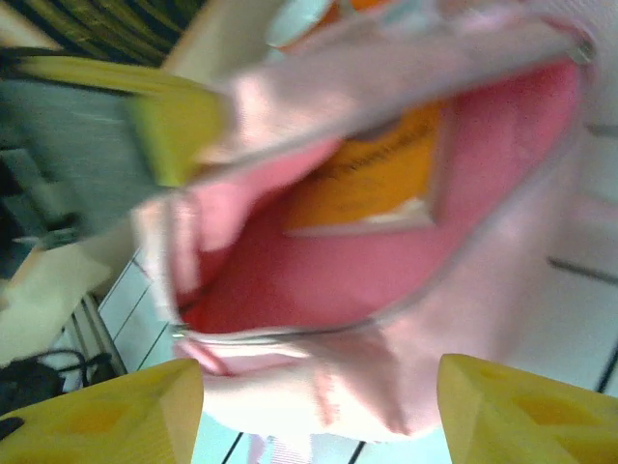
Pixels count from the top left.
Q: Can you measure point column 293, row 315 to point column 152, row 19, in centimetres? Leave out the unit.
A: 61.6
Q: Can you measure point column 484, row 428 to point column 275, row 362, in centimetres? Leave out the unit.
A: 14.3
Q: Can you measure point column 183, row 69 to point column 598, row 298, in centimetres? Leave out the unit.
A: 68.5
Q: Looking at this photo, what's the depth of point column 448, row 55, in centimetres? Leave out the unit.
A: 17.1
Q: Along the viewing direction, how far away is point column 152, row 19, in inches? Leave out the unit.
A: 24.8
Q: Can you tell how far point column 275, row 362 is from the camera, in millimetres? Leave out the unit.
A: 199
